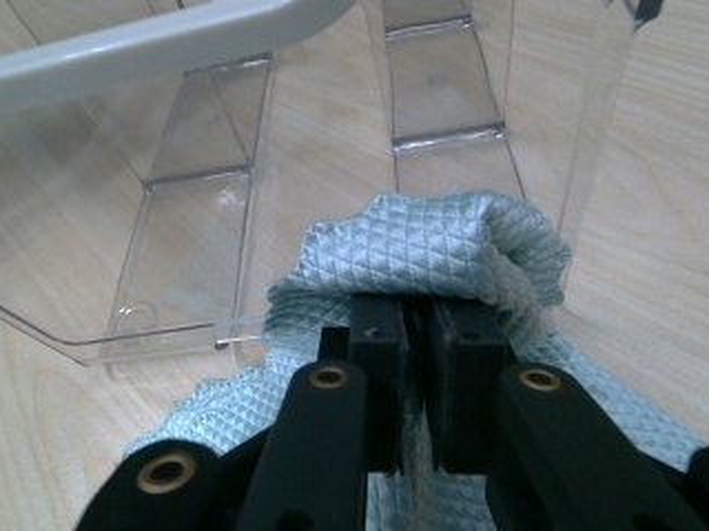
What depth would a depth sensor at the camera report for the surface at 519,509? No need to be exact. approx. 6 cm
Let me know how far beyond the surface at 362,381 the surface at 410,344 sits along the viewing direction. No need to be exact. approx. 2 cm
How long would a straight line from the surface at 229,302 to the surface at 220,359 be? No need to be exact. approx. 2 cm
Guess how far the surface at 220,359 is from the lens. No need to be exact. approx. 15 cm
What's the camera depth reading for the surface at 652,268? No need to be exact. approx. 14 cm
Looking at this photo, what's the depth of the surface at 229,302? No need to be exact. approx. 16 cm
